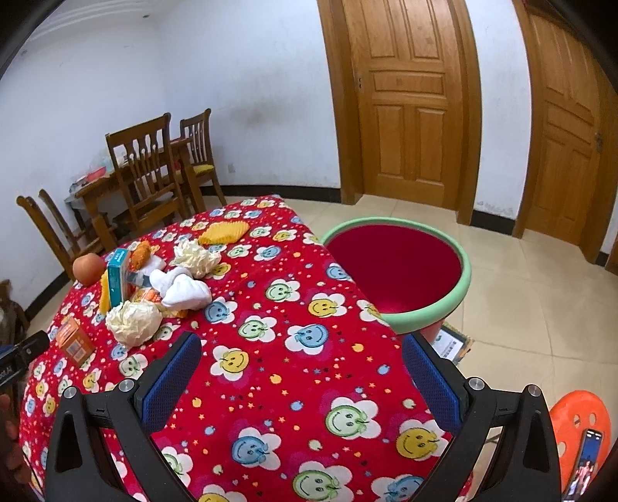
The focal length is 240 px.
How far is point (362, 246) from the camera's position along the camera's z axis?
44.3cm

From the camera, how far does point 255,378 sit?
0.179 meters

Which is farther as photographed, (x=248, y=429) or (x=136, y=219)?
(x=136, y=219)

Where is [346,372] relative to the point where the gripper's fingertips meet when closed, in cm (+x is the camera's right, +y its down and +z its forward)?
(3.3, 4.8, 4.3)

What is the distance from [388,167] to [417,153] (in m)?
0.262

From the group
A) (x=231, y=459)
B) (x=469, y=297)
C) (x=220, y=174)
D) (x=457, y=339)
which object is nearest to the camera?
(x=231, y=459)

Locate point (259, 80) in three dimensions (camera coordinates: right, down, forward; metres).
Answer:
(-0.344, -1.425, 1.424)

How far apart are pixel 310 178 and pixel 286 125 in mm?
468

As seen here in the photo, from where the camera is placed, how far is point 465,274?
0.261 meters

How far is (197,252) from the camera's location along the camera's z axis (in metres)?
0.281

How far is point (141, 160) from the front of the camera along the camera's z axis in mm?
959

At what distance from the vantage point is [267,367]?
0.612 ft

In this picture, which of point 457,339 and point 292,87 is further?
point 292,87

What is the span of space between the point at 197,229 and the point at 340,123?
1.377m

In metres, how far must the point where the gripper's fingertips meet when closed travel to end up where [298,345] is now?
0.079

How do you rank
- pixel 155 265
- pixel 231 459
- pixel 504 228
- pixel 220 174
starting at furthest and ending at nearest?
pixel 220 174, pixel 504 228, pixel 155 265, pixel 231 459

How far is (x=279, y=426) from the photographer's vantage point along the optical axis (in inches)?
5.64

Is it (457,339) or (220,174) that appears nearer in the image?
(457,339)

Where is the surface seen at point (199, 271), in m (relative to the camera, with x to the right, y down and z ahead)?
(-0.135, 0.009, 0.287)

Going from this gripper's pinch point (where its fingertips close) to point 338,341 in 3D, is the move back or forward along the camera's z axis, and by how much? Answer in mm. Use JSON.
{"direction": "forward", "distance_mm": 68}

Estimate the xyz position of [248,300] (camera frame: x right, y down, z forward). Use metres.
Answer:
(-0.062, 0.040, 0.258)

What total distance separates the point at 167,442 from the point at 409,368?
188 millimetres

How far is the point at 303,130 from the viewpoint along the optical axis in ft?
5.133

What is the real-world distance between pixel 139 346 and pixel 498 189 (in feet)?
5.824

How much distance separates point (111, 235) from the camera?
99.9cm

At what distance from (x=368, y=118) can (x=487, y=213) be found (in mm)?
1079

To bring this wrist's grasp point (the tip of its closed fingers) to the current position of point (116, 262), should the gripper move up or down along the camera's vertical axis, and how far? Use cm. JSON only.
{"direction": "up", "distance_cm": 3.9}
